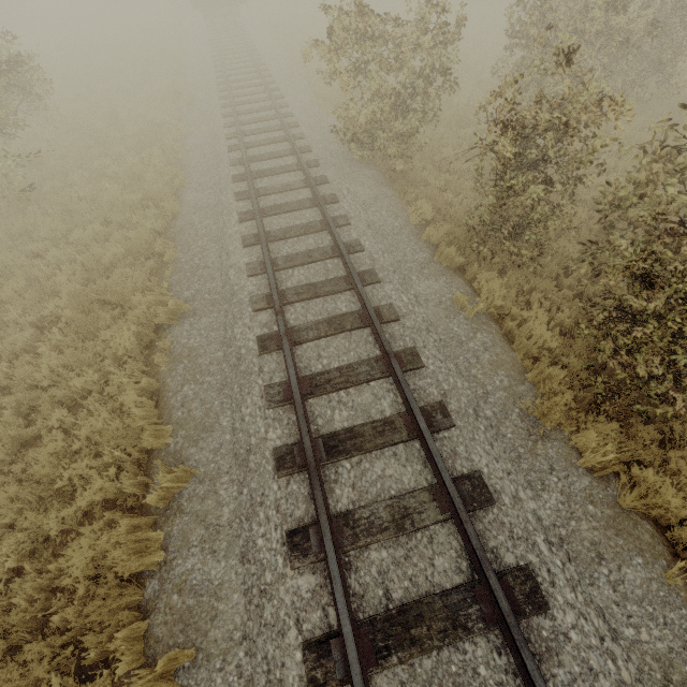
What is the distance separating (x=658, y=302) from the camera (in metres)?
3.87

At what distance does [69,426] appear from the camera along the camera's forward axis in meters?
5.82

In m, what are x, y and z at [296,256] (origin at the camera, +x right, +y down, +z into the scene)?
(-0.99, -1.85, 7.25)

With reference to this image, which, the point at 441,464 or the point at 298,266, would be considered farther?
the point at 298,266

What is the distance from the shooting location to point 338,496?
14.1ft

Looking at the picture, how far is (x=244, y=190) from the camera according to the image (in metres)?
9.12

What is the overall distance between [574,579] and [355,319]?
14.5ft

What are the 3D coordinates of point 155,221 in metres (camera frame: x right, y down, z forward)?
(-5.08, -3.28, 9.26)

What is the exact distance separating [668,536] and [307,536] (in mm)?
4502

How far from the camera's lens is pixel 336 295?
6.52 m

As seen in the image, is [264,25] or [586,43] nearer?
[586,43]

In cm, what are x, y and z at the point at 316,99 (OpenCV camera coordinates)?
(-111, -986, 1387)

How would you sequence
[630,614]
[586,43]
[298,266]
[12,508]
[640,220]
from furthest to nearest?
1. [586,43]
2. [298,266]
3. [12,508]
4. [640,220]
5. [630,614]

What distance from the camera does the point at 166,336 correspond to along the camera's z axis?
665 centimetres

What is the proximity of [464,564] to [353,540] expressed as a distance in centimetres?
123

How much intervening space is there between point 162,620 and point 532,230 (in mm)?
8179

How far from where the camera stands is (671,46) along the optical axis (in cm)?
1097

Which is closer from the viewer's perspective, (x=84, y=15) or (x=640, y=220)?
(x=640, y=220)

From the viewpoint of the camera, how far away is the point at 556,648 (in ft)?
10.9

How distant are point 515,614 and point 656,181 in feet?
19.1

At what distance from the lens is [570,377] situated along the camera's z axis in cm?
566

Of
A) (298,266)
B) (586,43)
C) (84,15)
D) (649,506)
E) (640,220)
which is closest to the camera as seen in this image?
(649,506)
